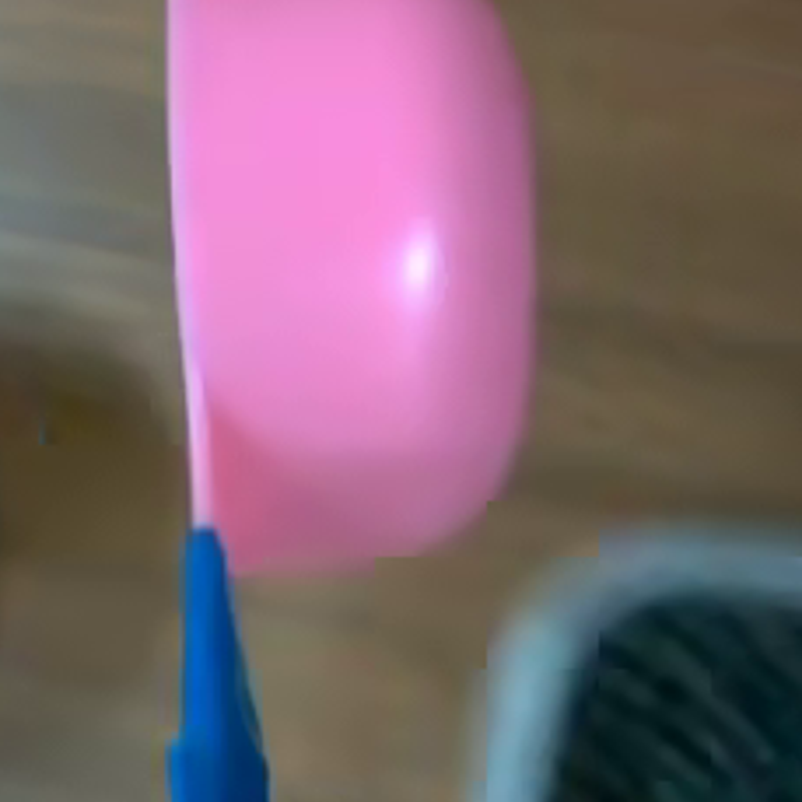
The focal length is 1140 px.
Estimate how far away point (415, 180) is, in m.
0.12
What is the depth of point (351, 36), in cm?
12.9
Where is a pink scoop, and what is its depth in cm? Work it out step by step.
Location: (348, 236)
Opposite edges: (178, 251), (535, 235)
Size in the image = sqrt((535 - 178)^2 + (251 - 235)^2) = 357 px
Real size: about 4.2 cm
Distance from the camera = focal length * real size / size in the image = 1140 * 4.2 / 357 = 13.4 cm
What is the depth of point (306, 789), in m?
0.34
